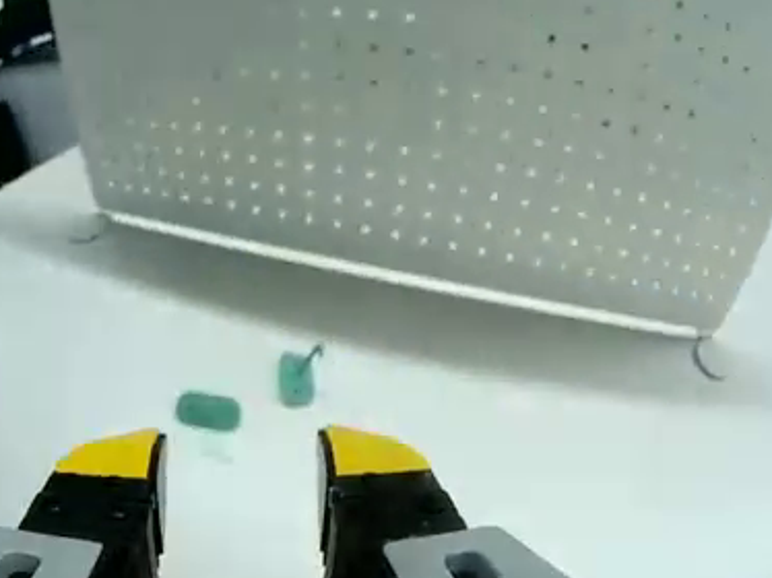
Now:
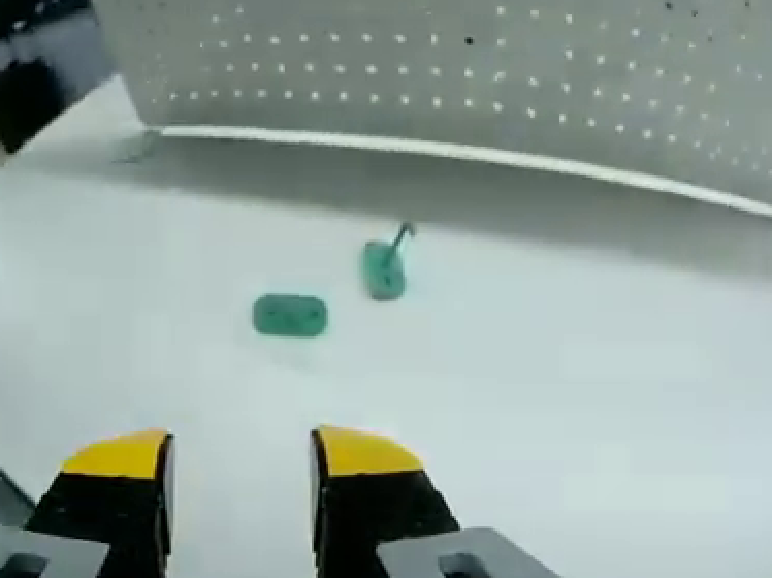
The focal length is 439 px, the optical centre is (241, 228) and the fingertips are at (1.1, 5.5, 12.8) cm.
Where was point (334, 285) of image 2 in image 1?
[249, 389]
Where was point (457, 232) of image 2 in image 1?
[366, 349]
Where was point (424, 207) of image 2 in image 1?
[339, 324]
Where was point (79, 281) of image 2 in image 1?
[22, 352]
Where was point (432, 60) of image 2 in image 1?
[366, 193]
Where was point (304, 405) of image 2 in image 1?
[219, 493]
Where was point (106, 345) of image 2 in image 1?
[41, 415]
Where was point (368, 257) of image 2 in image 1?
[282, 367]
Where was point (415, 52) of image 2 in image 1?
[351, 183]
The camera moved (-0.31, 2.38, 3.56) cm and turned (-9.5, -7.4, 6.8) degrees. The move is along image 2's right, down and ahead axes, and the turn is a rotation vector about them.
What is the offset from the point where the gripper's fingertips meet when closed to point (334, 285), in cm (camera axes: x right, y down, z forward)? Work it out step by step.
Match in image 1: (249, 389)
Lens distortion: too large to triangulate
Estimated depth: about 26.7 cm
Right of the camera: about 5.8 cm
Down from the camera: about 3.6 cm
Offset = (right, down, depth) - fingertips = (5.8, 3.6, 26.7) - (1.1, 5.5, 12.8) = (4.7, -1.9, 13.9) cm
Is that point where the fingertips would close? no
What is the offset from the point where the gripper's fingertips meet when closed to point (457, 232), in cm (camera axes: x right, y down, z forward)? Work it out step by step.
Match in image 1: (366, 349)
Lens distortion: too large to triangulate
Estimated depth: about 27.1 cm
Right of the camera: about 14.6 cm
Down from the camera: about 0.3 cm
Offset = (right, down, depth) - fingertips = (14.6, 0.3, 27.1) - (1.1, 5.5, 12.8) = (13.5, -5.2, 14.3) cm
Is that point where the fingertips would close? no
